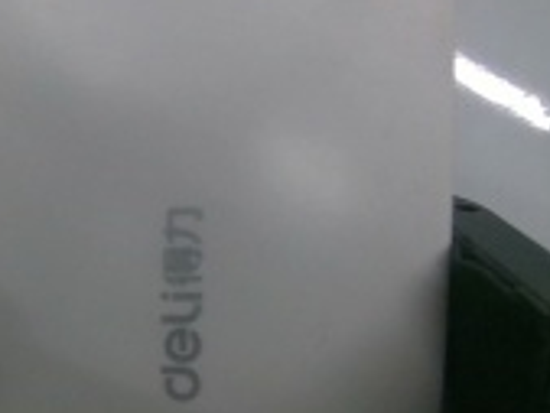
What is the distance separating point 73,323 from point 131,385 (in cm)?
1.0

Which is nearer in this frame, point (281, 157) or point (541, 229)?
point (281, 157)

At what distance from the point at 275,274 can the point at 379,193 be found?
0.02 m

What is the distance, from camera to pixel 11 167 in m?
0.08

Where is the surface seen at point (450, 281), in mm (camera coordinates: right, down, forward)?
(20, 9, 91)

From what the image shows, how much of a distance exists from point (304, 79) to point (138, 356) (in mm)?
38

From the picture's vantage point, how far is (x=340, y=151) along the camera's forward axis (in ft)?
0.29

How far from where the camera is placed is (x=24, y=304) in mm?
80

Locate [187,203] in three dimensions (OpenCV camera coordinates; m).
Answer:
(-0.010, 0.000, 0.083)

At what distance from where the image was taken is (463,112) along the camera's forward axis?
105 millimetres

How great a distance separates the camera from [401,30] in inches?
3.51

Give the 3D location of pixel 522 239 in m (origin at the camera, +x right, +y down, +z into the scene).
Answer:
(0.029, 0.004, 0.095)

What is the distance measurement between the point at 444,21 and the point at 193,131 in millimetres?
34

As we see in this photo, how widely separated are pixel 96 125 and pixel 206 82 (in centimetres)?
1.4

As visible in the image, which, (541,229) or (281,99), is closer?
(281,99)

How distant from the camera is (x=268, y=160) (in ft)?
0.28

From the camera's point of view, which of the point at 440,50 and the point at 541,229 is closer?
the point at 440,50

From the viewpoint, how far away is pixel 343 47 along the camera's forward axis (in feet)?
0.29

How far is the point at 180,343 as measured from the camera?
83mm

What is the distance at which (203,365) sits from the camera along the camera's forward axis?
8.4 cm
